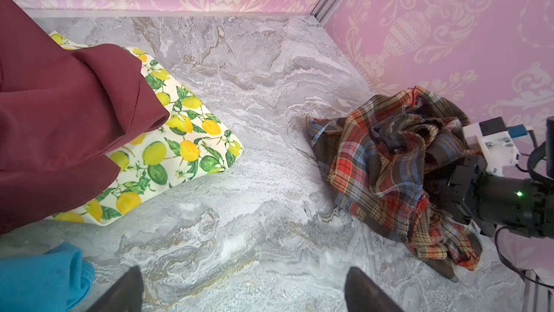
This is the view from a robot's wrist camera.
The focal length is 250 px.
Q: Which of these is nearer to the robot's fingertips: the lemon-print cloth located at [193, 147] or the plaid cloth located at [378, 148]?
A: lemon-print cloth
